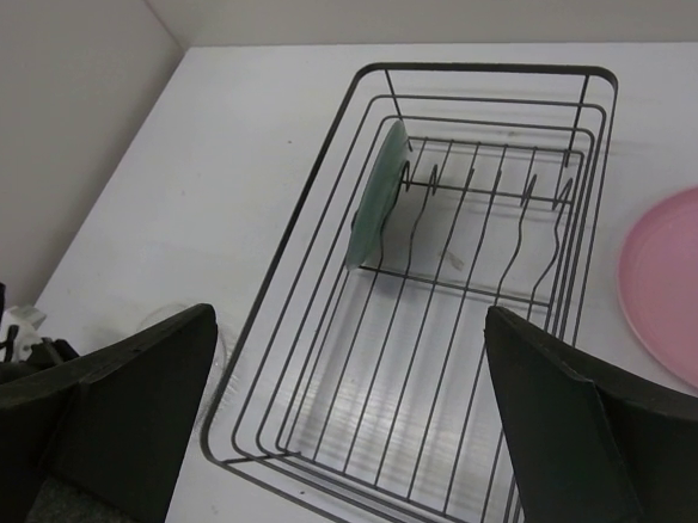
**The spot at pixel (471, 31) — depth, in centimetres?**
About 58.9 centimetres

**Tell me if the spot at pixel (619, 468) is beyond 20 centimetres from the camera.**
No

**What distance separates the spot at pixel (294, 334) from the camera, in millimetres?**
About 505 millimetres

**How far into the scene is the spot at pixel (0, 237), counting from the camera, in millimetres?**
About 628 millimetres

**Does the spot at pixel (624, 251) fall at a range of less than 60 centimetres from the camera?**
Yes

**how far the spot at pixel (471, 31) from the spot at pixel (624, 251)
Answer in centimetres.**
About 34.9 centimetres

